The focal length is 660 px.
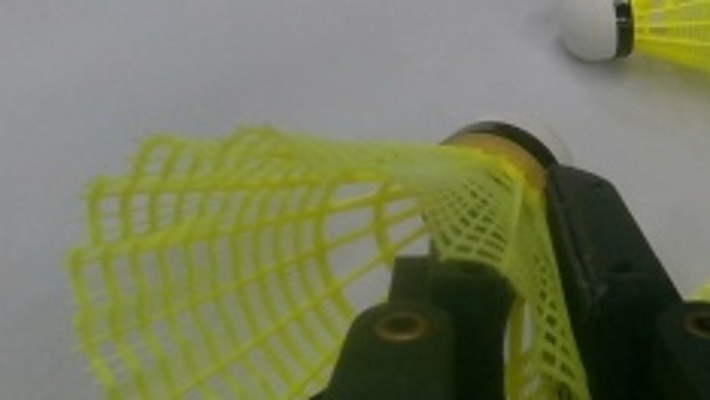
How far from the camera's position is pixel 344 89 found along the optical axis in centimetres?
22.1

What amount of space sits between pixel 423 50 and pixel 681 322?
18.1 centimetres

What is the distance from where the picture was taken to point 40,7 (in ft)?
0.746

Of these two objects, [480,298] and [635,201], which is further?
[635,201]

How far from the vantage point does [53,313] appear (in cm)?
17.2

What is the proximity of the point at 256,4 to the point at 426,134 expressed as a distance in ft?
0.261

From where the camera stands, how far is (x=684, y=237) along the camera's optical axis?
199mm

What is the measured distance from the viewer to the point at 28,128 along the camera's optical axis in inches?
7.93

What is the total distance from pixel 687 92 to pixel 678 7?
1.47 inches

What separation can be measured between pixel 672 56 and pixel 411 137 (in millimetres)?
105

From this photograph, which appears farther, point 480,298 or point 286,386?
point 286,386

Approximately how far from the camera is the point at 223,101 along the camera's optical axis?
8.38 inches

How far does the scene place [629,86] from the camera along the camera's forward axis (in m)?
0.235

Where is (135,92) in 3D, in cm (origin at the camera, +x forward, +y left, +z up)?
(21.2, 6.6, 3.3)

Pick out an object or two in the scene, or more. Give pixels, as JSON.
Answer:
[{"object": "yellow mesh", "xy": [268, 274]}]

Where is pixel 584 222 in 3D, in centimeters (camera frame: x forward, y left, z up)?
(8.6, -3.1, -0.3)

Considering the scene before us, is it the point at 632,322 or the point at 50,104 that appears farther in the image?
the point at 50,104

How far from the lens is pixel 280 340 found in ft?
0.545
